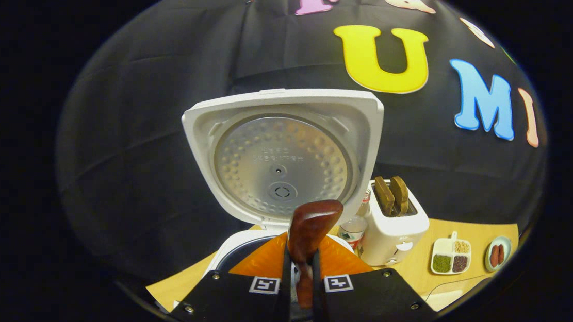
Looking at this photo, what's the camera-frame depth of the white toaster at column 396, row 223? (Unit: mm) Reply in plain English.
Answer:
The estimated depth of the white toaster at column 396, row 223 from the camera is 219 mm.
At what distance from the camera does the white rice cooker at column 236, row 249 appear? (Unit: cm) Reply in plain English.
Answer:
The distance between the lens and the white rice cooker at column 236, row 249 is 20.8 cm.
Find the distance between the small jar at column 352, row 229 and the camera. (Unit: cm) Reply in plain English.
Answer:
In camera coordinates, the small jar at column 352, row 229 has a depth of 26.6 cm.
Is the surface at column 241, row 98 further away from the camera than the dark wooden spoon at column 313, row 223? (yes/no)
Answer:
Yes
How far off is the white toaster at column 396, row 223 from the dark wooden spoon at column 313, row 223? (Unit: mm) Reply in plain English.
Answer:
Going straight from the dark wooden spoon at column 313, row 223 to the white toaster at column 396, row 223 covers 238 mm.
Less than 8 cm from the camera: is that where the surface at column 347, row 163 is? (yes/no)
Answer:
No
